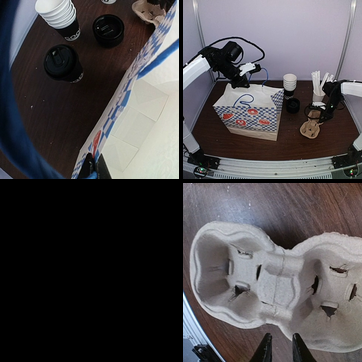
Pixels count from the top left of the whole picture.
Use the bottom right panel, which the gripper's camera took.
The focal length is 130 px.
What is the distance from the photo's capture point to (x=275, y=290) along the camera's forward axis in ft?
0.335

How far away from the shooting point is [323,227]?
0.395 feet

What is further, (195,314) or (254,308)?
(195,314)

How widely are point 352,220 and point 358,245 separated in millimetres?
53

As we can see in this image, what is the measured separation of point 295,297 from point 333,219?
0.091m

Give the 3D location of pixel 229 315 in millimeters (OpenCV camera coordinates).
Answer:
(-47, 47, 126)

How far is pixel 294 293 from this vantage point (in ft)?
0.327

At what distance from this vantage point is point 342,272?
11.9 cm

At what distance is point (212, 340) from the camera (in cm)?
21.6

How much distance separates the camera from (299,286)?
0.099m

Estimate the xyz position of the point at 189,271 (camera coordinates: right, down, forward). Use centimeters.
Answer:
(-15.0, -0.1, 19.4)

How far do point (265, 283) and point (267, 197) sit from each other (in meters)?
0.101

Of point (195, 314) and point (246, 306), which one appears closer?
point (246, 306)

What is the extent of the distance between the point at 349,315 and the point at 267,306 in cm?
9.3

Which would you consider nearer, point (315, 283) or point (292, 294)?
point (292, 294)

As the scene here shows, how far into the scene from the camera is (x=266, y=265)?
0.108 m

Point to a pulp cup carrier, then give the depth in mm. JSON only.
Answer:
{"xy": [286, 283], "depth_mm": 99}

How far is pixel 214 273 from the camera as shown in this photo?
146 mm
